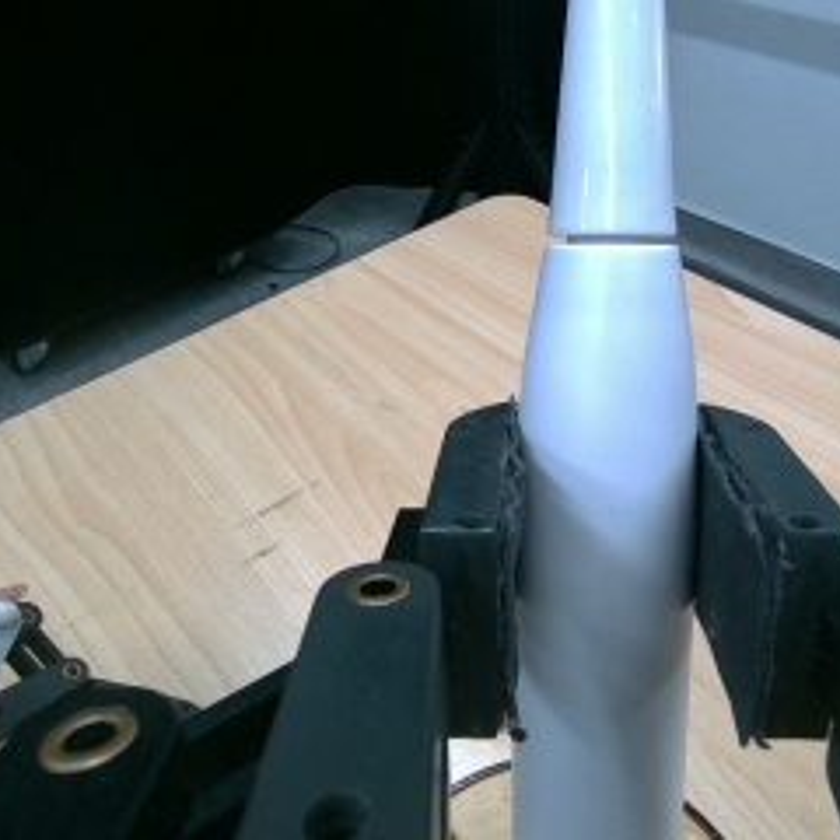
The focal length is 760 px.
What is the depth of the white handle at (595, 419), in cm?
9.1
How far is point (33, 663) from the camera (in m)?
0.231
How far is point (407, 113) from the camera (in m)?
1.632
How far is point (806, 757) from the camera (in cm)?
25.3
